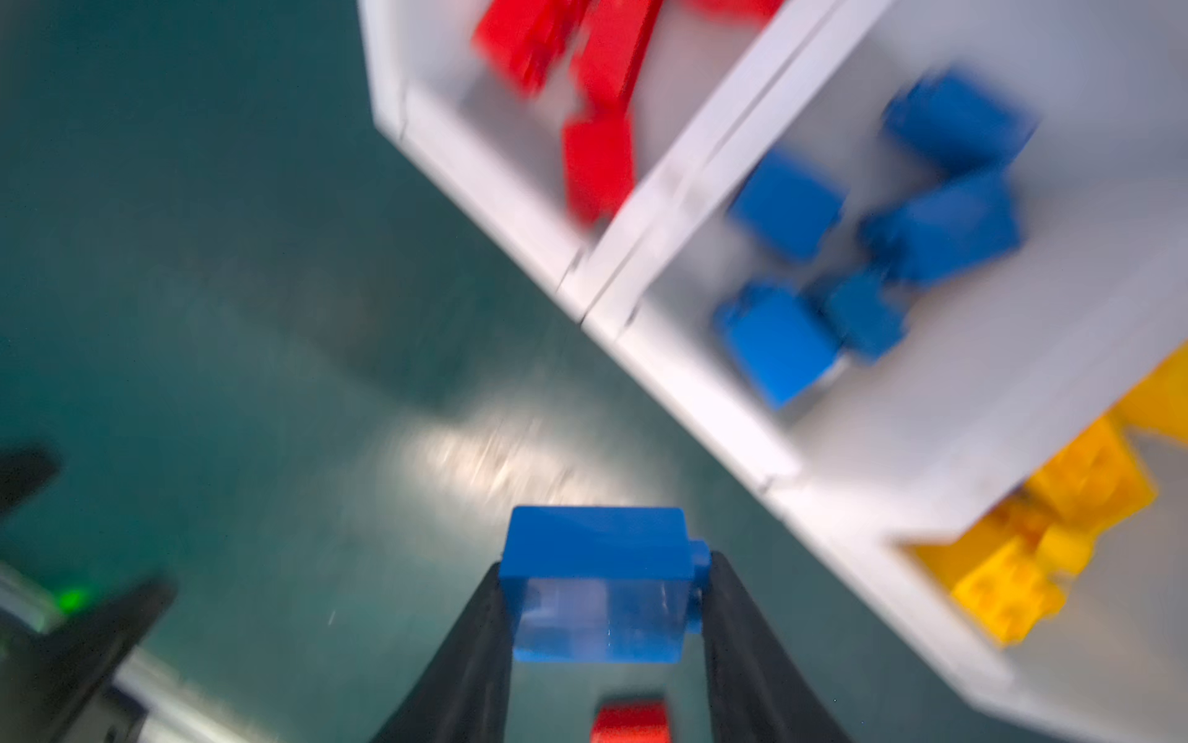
Is the blue brick at [781, 344]'s width bigger than 8 centimetres? No
distance from camera to the blue lego at [786, 205]? Reply in plain English. I'd estimate 18.1 centimetres.
Tell me how far into the scene the small red lego at [628, 721] sits, measured from the camera. Reply in plain English. That's 23.1 centimetres.
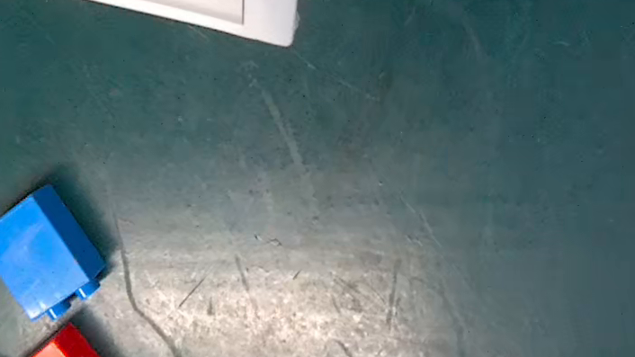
Is the blue lego at [40, 250]'s width bigger than 2 centimetres? Yes
distance from camera to the blue lego at [40, 250]? Reply in plain English. I'd estimate 23.3 centimetres.
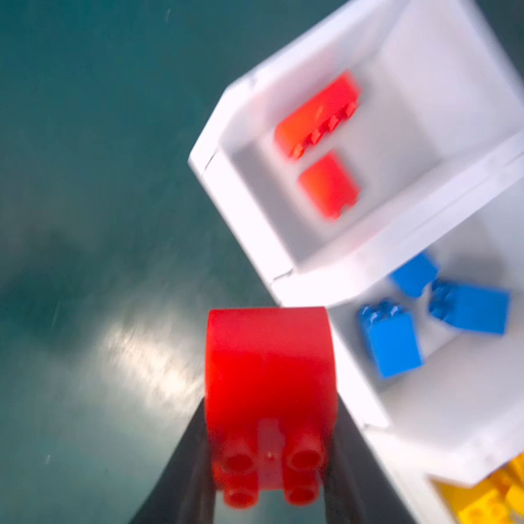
Is the red lego at [270, 368]'s width bigger than 6 centimetres? No
distance from camera to the blue brick at [471, 308]? Reply in plain English. I'd estimate 21.7 centimetres.
